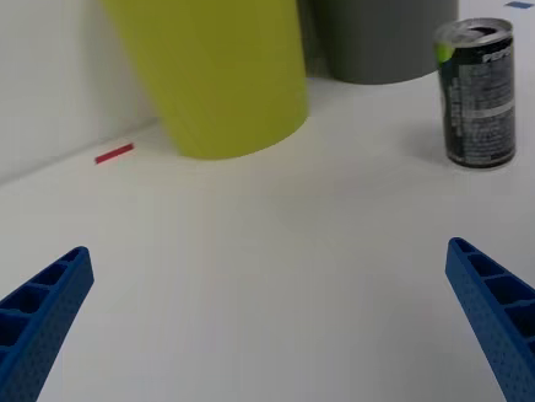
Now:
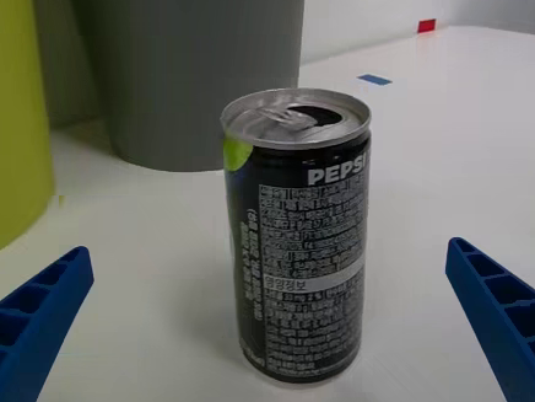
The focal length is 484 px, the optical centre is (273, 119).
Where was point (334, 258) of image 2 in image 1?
[498, 99]
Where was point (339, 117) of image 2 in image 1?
[495, 30]
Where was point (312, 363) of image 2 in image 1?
[489, 156]
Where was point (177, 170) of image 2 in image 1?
[381, 84]
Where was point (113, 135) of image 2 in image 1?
[334, 67]
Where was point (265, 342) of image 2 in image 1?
[463, 148]
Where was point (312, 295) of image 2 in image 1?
[488, 118]
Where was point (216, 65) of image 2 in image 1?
[404, 12]
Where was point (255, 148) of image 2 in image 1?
[456, 48]
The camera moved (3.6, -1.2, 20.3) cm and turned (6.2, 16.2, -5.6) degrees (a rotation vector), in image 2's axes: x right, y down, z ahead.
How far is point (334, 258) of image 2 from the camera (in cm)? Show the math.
Same point in image 1: (498, 99)
Lens distortion: small
Without the rotation = (498, 99) rotated by (-6.2, -16.2, 5.6) degrees = (346, 165)
Parallax in y = 165 - 258 = -93 px
Pixels from centre = 165 - 119 = 46 px
Depth = (focal length * move down - pixels from centre * move ahead) / parallax = (484 * (-1.2) - 46 * 20.3) / (-93) = (-580.8 - 933.8) / (-93) = -1514.6 / (-93) = 16.3 cm
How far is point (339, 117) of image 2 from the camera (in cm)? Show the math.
Same point in image 1: (495, 30)
Lens distortion: small
Without the rotation = (495, 30) rotated by (-6.2, -16.2, 5.6) degrees = (348, 102)
Parallax in y = 102 - 117 = -15 px
Pixels from centre = 102 - 119 = -17 px
Depth = (focal length * move down - pixels from centre * move ahead) / parallax = (484 * (-1.2) - (-17) * 20.3) / (-15) = (-580.8 - (-345.1)) / (-15) = -235.7 / (-15) = 15.7 cm
